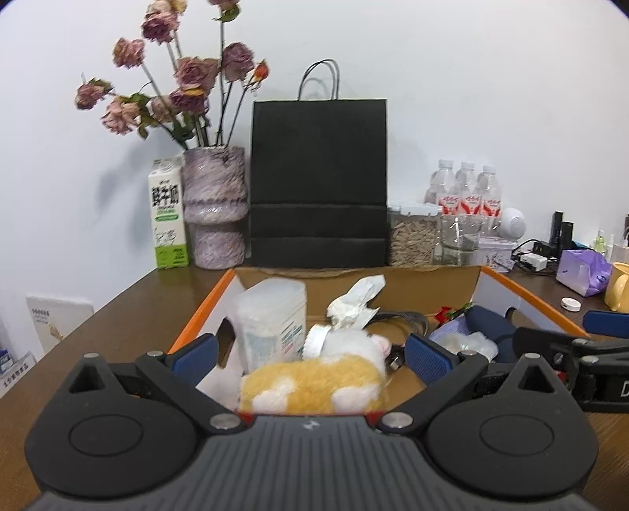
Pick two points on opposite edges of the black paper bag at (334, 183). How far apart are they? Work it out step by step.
Actual span ≈ 25.2 cm
Opposite edges: (249, 183), (387, 184)
Span in pixels = √((387 − 249)² + (184 − 183)²) = 138 px
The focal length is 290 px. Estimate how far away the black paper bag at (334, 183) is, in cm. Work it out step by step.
Depth = focal length × actual span / span in pixels = 290 × 25.2 / 138 = 53.0 cm
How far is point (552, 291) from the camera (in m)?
0.422
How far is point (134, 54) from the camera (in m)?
0.359
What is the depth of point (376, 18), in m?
0.499
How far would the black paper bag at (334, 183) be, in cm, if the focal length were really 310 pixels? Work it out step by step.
Depth = focal length × actual span / span in pixels = 310 × 25.2 / 138 = 56.6 cm
